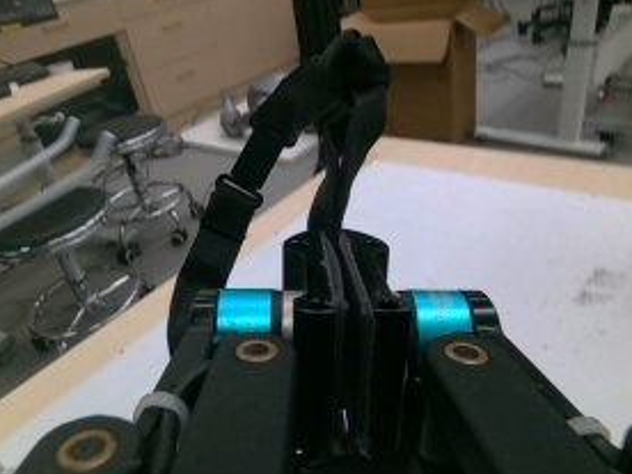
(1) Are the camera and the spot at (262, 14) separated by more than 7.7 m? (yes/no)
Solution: no
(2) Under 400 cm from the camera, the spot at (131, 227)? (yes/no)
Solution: yes
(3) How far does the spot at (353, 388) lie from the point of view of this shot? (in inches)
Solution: 3.2
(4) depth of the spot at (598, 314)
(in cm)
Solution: 37.4
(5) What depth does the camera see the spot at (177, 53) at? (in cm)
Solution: 275.1
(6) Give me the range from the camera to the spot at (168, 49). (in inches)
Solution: 106.3
